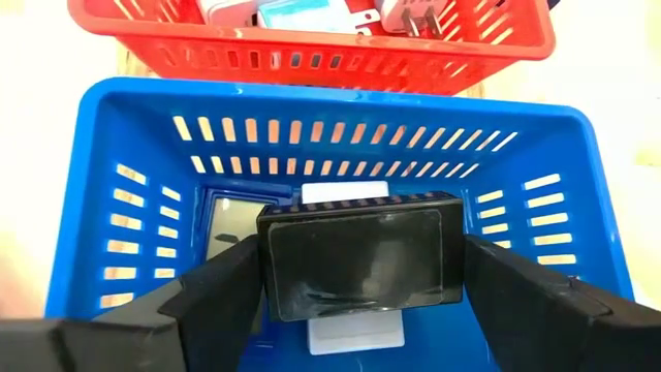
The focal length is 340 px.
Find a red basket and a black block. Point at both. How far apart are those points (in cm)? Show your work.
Red basket: pixel (311, 47), depth ≈ 10.3 cm
Black block: pixel (362, 253), depth ≈ 10.4 cm
Gap in the image plane ≈ 6.6 cm
Depth gap = 10.4 - 10.3 = 0.1 cm
Distance = √(gap in the image plane² + depth gap²) = √(6.6² + 0.1²) = 6.6 cm
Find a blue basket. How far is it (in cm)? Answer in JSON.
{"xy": [115, 176], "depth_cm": 8.9}
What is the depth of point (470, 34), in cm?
15.2
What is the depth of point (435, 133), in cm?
11.6
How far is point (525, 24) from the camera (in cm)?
12.5
